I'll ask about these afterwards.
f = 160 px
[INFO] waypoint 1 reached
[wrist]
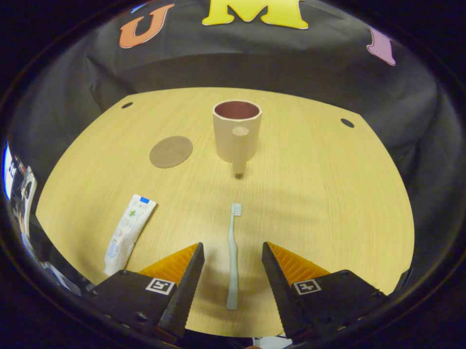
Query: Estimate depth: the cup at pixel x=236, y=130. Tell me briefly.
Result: Estimated at 7.3 inches.
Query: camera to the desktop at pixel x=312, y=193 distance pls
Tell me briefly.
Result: Depth: 9.4 inches.
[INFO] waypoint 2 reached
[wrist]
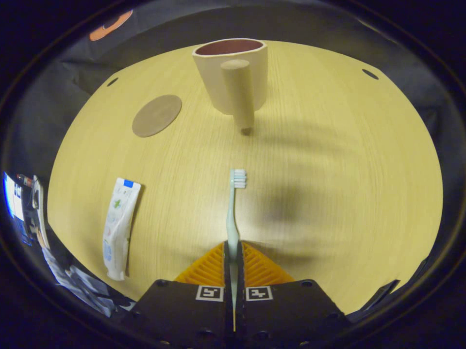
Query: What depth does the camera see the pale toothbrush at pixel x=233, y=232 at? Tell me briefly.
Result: Roughly 5.5 inches.
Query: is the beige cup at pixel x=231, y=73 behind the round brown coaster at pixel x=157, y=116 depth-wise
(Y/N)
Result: N
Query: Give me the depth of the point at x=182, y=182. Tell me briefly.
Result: Approximately 6.5 inches.
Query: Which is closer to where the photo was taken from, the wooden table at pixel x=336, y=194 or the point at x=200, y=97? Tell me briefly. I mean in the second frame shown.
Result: Pretty sure it's the wooden table at pixel x=336, y=194.
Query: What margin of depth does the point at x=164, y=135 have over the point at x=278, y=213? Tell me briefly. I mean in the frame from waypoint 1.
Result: The point at x=164, y=135 sits 4.4 inches further back.
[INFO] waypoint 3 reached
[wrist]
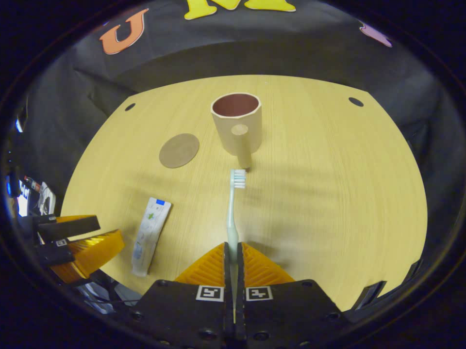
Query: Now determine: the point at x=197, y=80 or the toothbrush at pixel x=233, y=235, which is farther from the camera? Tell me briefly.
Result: The point at x=197, y=80 is more distant.
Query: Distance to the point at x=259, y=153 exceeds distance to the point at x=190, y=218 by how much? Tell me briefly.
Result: I'd say 1.8 inches.
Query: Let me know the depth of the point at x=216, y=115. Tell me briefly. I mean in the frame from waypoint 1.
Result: The depth is 8.4 inches.
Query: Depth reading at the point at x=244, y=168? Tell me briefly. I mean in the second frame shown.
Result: About 6.4 inches.
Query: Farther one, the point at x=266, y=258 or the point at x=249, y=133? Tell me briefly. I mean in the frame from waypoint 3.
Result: The more distant is the point at x=249, y=133.
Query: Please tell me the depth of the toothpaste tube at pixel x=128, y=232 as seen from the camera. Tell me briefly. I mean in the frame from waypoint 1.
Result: About 6.9 inches from the camera.
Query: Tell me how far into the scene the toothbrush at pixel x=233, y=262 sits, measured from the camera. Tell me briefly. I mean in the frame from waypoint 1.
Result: Its depth is about 6.7 inches.
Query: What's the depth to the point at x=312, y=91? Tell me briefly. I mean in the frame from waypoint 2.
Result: Depth: 7.4 inches.
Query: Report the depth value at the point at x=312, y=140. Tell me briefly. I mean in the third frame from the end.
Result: Looks like 13.0 inches.
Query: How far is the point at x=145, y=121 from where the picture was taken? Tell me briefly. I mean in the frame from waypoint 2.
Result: I'd say 8.1 inches.
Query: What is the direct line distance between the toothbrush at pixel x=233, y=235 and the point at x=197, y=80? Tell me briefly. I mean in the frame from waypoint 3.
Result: Close to 24.5 inches.
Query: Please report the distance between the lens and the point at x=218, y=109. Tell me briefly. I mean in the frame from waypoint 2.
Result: The depth is 7.5 inches.
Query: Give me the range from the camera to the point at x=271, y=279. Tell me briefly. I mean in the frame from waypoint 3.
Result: The point at x=271, y=279 sits about 3.0 inches away.
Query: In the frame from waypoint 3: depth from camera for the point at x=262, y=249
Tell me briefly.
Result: 7.6 inches or so.
